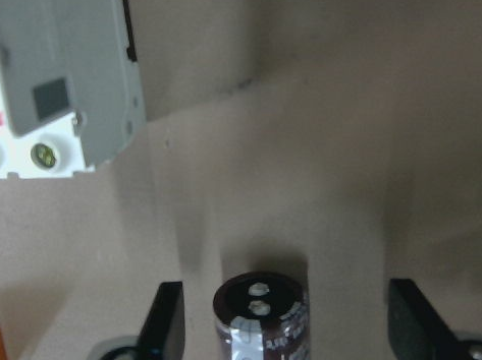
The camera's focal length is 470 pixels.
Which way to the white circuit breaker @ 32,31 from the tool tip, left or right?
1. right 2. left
2
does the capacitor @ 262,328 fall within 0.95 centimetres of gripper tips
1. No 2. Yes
1
